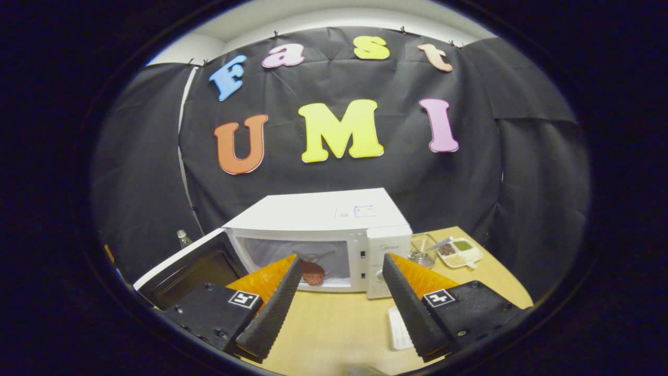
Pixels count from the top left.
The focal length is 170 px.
(1) Looking at this photo, is point x=337, y=86 farther from the camera than the food located at x=312, y=272?
Solution: yes
(2) Quick one: point x=328, y=122 or point x=217, y=250, which is farther out from the camera?
Solution: point x=328, y=122
(3) How far back from point x=237, y=265 is point x=390, y=153 along the optical axis? Answer in mm. Number only.
Solution: 363
(4) How much distance separates the camera from point x=419, y=98? Answer in mm. Number only.
Solution: 608
(5) camera to point x=414, y=285 distance pls
Answer in mm. Number only.
Solution: 85
(6) Q: distance between point x=237, y=265 and the food located at x=312, y=272? Answer in mm. Number only.
Solution: 205
